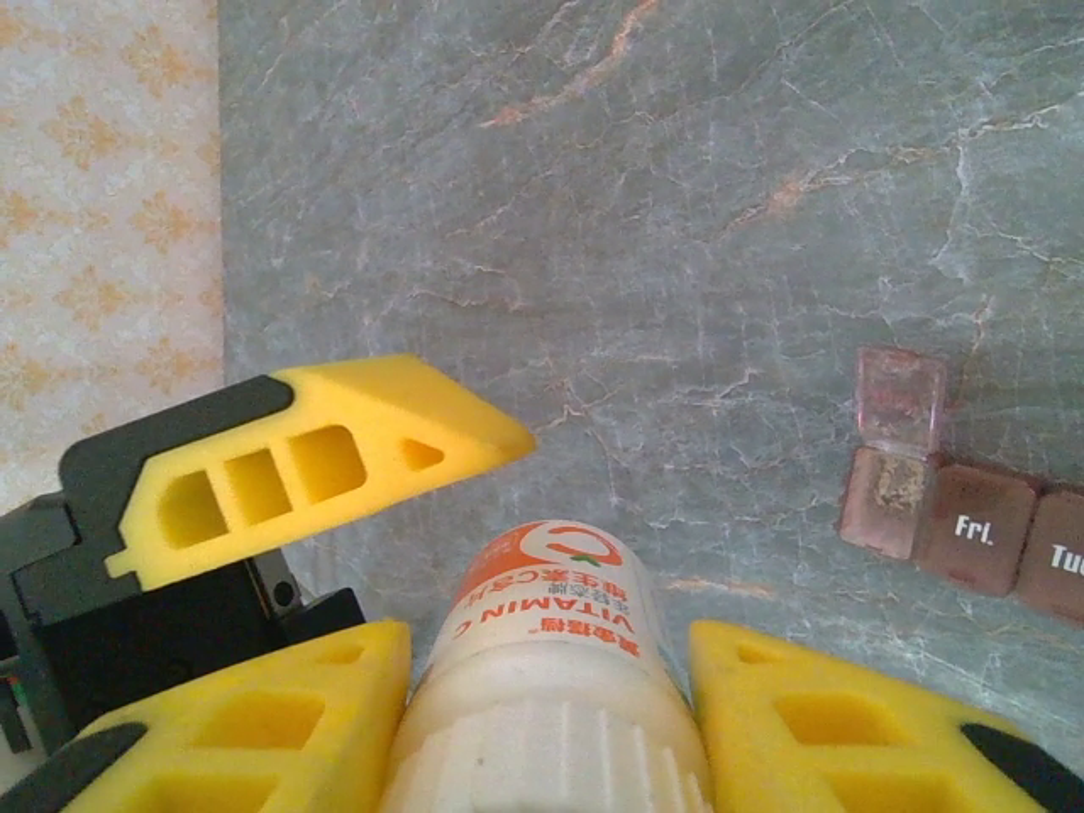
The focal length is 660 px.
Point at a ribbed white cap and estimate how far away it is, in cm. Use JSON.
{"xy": [554, 754], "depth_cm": 6.4}
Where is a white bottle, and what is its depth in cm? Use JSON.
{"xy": [547, 707], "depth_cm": 6.9}
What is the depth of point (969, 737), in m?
0.06
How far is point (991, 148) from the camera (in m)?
0.22
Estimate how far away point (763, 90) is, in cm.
26.4
